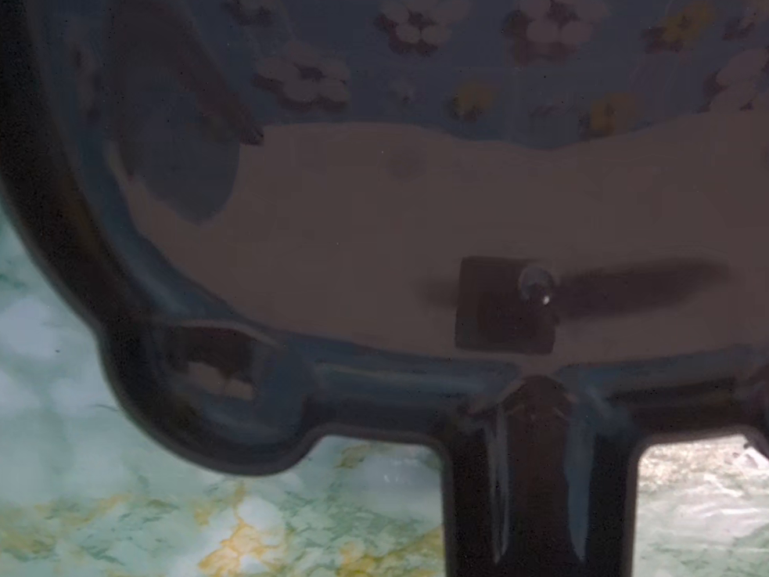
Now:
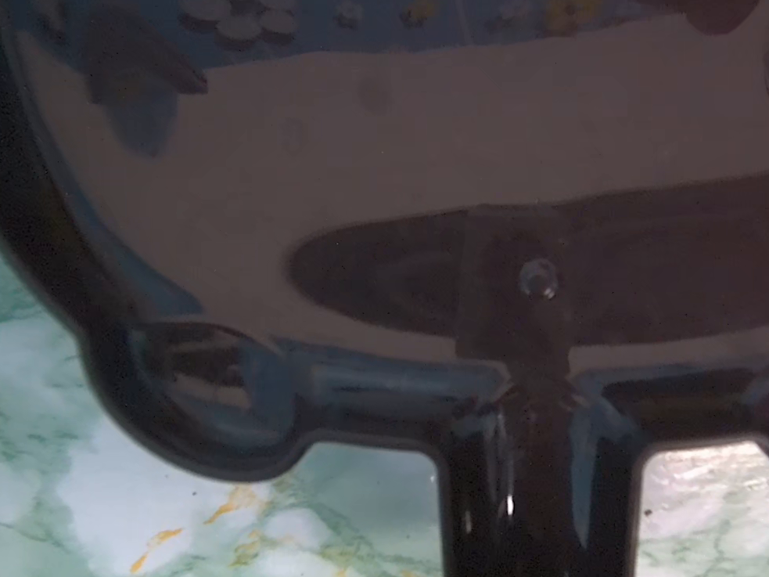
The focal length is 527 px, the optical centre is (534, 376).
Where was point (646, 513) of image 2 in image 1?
[747, 446]
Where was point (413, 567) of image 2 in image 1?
hidden
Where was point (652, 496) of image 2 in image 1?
hidden
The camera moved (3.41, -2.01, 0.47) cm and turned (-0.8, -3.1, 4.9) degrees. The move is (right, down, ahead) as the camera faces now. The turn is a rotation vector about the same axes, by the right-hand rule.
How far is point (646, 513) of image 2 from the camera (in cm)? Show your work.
In image 1: (747, 446)
Lens distortion: small, but non-square pixels can throw off triangulation
Depth by eye ≈ 12.2 cm
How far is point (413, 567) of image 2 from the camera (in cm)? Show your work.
In image 1: hidden, so can't triangulate
Depth by eye ≈ 12.8 cm
